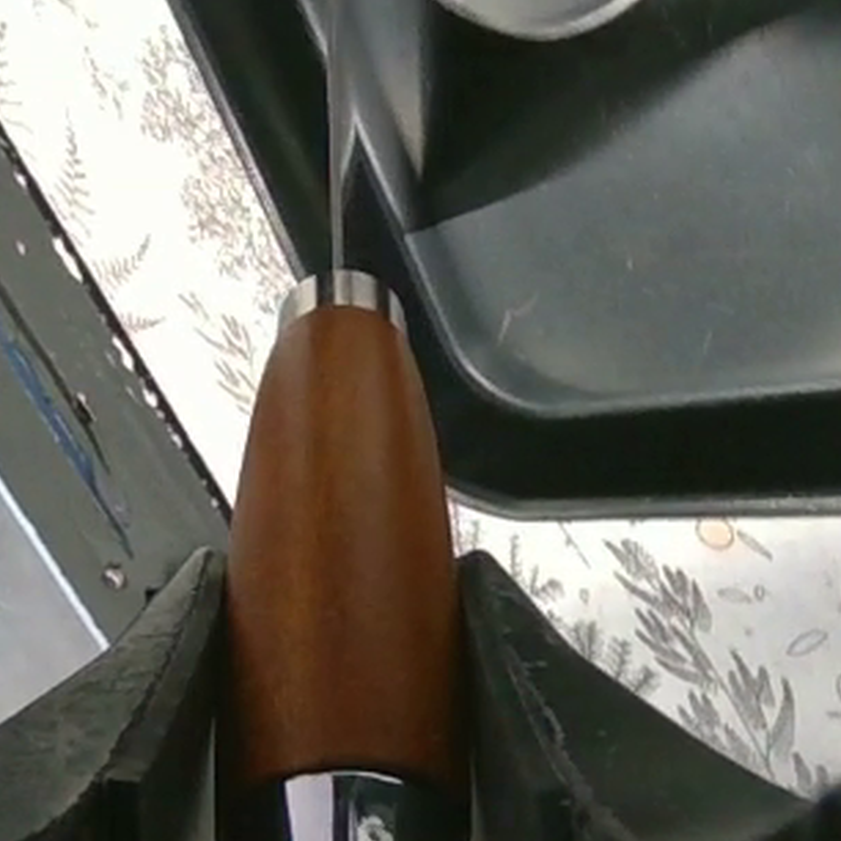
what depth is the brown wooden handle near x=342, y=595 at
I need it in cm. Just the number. 12.1
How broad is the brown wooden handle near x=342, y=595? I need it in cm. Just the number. 2.4
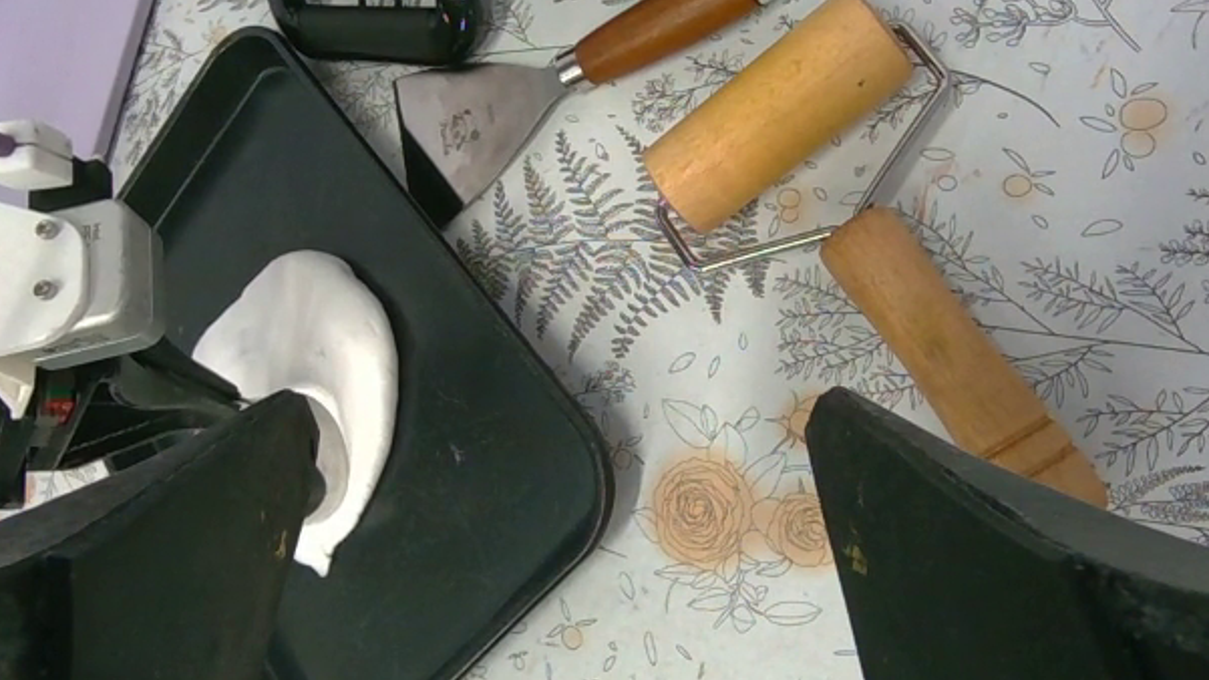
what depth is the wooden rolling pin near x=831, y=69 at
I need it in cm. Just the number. 29.4
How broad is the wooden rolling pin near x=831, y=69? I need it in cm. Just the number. 3.8
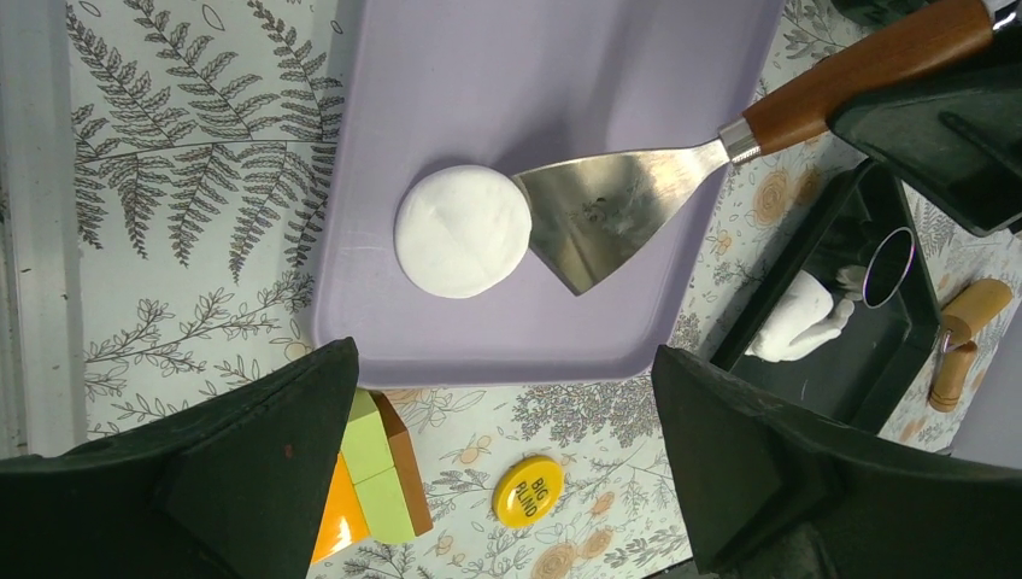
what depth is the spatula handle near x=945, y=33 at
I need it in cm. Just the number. 17.7
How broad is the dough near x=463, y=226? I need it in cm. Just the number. 6.4
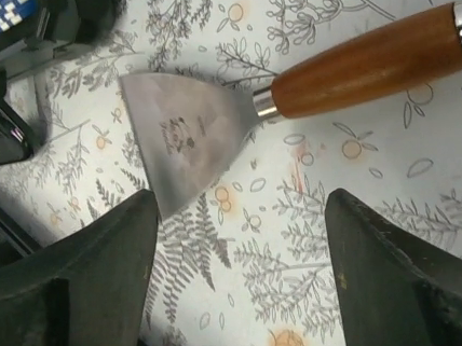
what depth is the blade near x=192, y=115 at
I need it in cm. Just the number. 24.2
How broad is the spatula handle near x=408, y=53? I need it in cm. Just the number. 2.3
